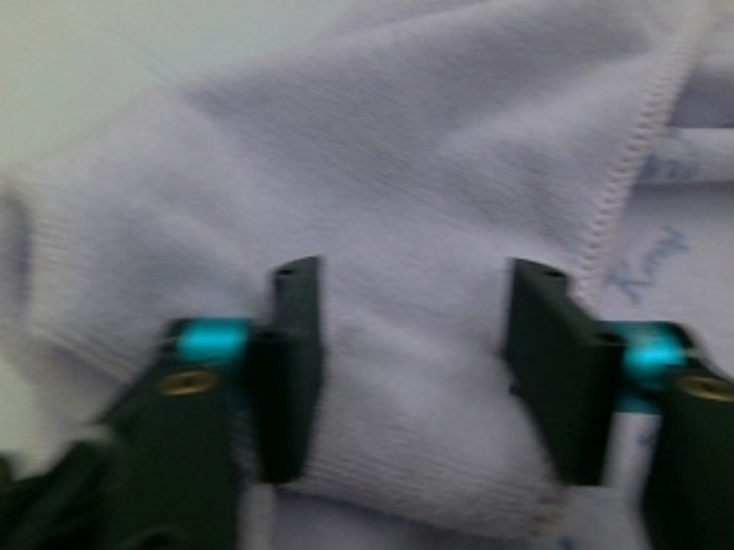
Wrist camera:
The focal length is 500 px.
Q: Find the depth of the spot at pixel <462, 207>. Use centimetres.
A: 12.2cm
Q: Camera-to-spot at pixel <709, 324> range? Use centimetres.
A: 11.8cm
Q: Please give distance of the spot at pixel <381, 74> from the spot at pixel <709, 324>. Use centimetres.
A: 10.1cm
Q: Looking at this photo, what's the depth of the spot at pixel <209, 464>? Use centimetres.
A: 5.5cm
Q: distance from camera to the spot at pixel <299, 90>? Use centimetres.
A: 12.6cm
Q: Say how much deeper the spot at pixel <381, 74> sits than the spot at pixel <420, 418>. Use centimetres.
A: 4.1cm
Q: What's the distance from my viewpoint to the spot at pixel <457, 454>? Use centimetres.
A: 8.4cm
